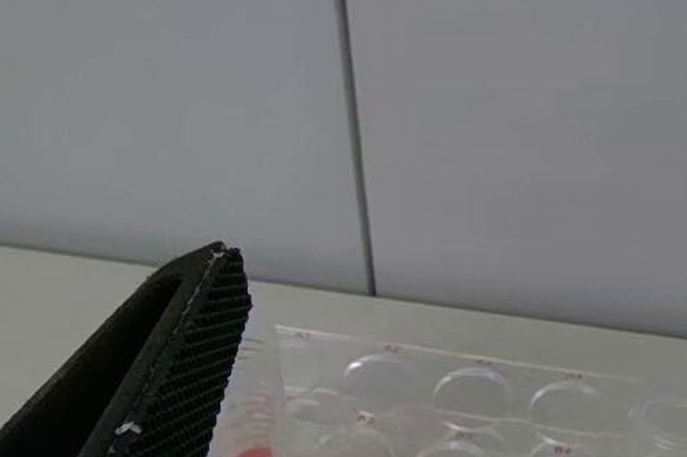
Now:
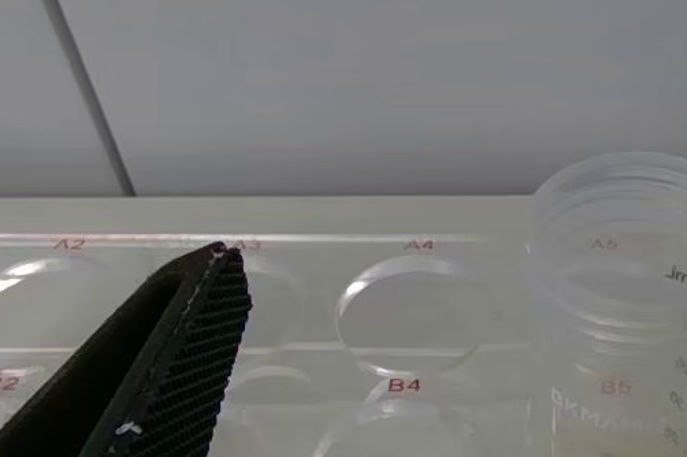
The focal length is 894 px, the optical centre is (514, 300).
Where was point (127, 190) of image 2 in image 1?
[371, 290]
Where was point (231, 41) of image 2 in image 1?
[454, 212]
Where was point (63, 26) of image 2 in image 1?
[354, 192]
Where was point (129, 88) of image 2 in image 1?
[384, 230]
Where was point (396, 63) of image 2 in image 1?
[552, 236]
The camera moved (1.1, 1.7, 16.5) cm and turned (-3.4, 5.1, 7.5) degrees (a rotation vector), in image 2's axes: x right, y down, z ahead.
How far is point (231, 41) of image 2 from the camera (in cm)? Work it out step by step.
Same point in image 1: (454, 212)
Lens distortion: small
Without the rotation = (454, 212) rotated by (3.4, -5.1, -7.5) degrees = (358, 171)
Shift in y = 171 − 41 = 130 px
Pixels from centre = 171 − 300 = -129 px
Depth = (focal length × move down − pixels from centre × move ahead) / shift = (894 × 1.7 − (-129) × 16.5) / 130 = (1519.8 − (-2128.5)) / 130 = 3648.3 / 130 = 28.1 cm
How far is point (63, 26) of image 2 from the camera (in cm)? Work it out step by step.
Same point in image 1: (354, 192)
Lens distortion: small
Without the rotation = (354, 192) rotated by (3.4, -5.1, -7.5) degrees = (252, 163)
Shift in x = 252 − 63 = 189 px
Pixels from centre = 252 − 514 = -262 px
Depth = (focal length × move right − pixels from centre × move ahead) / shift = (894 × 1.1 − (-262) × 16.5) / 189 = (983.4 − (-4323)) / 189 = 5306.4 / 189 = 28.1 cm
